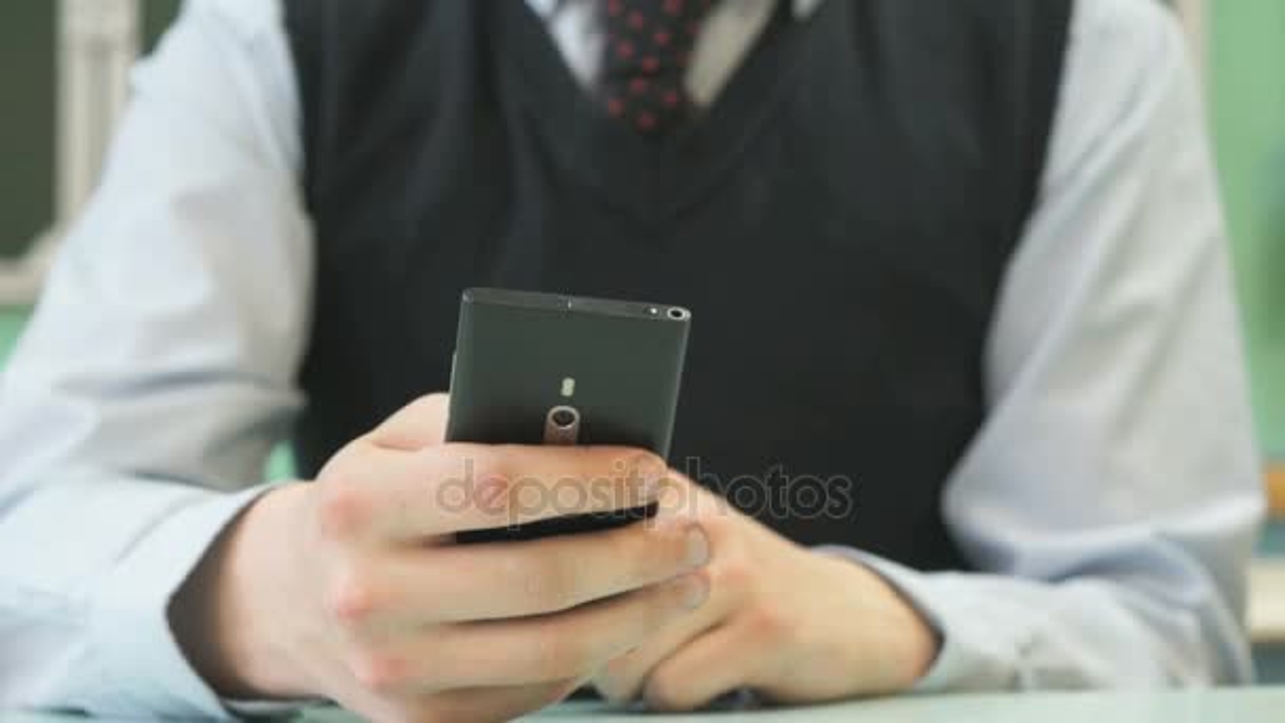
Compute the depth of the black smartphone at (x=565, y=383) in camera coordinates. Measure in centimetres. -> Approximately 61.3 centimetres
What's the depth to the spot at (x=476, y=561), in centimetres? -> Approximately 63.7 centimetres
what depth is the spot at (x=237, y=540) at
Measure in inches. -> Approximately 30.8 inches
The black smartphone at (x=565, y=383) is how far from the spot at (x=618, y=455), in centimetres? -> Approximately 3.0 centimetres
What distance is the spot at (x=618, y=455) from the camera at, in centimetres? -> Approximately 62.3 centimetres
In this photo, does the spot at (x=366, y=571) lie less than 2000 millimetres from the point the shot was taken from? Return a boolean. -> True
